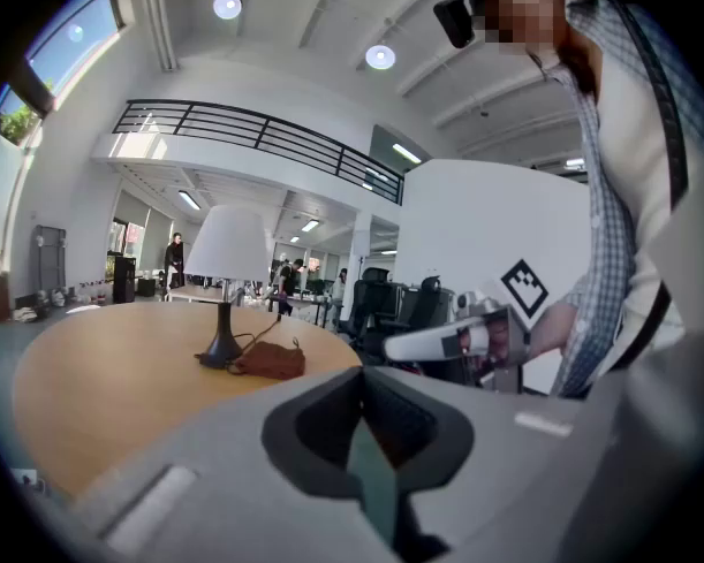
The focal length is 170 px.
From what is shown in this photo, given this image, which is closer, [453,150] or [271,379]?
[271,379]

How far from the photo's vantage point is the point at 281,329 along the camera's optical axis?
0.655m

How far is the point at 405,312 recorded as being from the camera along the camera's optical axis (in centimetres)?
205.5

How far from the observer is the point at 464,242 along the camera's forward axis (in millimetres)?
2118

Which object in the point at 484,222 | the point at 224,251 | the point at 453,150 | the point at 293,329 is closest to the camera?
the point at 224,251

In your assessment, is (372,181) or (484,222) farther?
(372,181)

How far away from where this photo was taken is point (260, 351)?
15.21 inches

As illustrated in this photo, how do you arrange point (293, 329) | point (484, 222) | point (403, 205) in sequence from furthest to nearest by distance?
point (403, 205), point (484, 222), point (293, 329)

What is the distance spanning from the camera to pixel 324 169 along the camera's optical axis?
265.0 cm

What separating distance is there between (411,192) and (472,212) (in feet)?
4.848

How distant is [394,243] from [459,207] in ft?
10.087

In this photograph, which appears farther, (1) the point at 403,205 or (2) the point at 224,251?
(1) the point at 403,205

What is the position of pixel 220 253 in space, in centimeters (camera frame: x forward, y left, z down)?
(29.5, 26.1, -5.5)

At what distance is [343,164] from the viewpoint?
2.927 metres

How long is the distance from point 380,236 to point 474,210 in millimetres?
3132

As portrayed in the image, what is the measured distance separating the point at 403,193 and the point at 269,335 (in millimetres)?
3767

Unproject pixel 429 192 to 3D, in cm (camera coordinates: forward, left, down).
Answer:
(275.2, -137.5, -159.2)

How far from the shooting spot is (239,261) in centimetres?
31.5

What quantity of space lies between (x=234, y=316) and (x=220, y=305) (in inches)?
16.03

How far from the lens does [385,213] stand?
10.589 ft

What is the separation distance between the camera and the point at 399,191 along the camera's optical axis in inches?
138.64

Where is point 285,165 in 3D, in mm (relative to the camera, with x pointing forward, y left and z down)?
(2302, 1037, -1809)

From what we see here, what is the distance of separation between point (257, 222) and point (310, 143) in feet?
10.682
